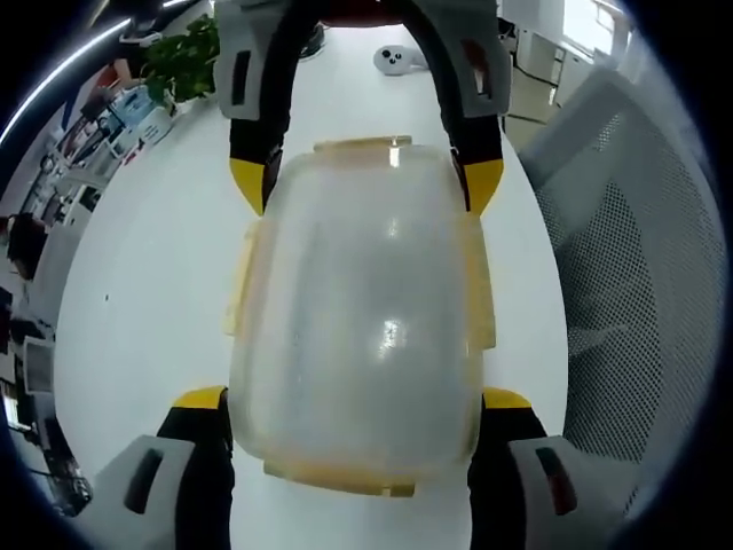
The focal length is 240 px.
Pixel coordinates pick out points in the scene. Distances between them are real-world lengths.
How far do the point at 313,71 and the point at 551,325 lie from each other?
59.6 cm

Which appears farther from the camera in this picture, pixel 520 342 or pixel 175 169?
pixel 175 169

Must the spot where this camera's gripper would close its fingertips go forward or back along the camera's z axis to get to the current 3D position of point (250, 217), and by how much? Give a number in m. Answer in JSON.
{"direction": "forward", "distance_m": 0.100}

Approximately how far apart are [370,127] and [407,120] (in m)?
0.047

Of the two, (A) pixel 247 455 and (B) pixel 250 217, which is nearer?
(A) pixel 247 455

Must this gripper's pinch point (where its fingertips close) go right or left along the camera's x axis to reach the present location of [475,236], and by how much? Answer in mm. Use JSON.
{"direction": "right", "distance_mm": 65}

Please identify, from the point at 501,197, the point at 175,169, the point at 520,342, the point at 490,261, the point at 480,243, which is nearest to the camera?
the point at 480,243

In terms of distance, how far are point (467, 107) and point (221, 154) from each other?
35.9 centimetres

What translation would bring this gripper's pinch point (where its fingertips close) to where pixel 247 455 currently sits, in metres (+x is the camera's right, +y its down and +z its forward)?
(-0.087, 0.090, 0.013)

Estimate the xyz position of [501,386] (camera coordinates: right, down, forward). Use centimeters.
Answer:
(9.6, 7.5, 13.5)

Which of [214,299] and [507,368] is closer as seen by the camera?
[507,368]

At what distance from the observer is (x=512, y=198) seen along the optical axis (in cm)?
18.8

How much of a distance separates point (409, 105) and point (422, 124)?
0.053 meters

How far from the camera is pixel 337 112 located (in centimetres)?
27.8

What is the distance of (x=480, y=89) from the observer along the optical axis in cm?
6.7

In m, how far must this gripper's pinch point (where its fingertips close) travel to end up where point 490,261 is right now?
0.129

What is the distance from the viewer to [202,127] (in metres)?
0.372

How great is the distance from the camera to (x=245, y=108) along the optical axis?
0.263 feet

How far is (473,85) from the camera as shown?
2.59 inches

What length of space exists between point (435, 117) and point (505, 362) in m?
0.283

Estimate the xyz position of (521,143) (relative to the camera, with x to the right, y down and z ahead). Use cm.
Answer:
(109.6, -91.6, 120.5)

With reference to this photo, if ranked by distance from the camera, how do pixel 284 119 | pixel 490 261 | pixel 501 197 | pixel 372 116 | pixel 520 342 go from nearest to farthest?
pixel 284 119 → pixel 520 342 → pixel 490 261 → pixel 501 197 → pixel 372 116

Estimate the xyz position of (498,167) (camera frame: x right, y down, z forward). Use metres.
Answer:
(0.067, -0.054, 0.096)

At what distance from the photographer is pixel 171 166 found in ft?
1.086

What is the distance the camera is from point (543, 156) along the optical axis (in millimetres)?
182

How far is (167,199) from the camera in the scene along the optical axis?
11.09 inches

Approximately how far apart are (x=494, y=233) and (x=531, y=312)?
0.072 m
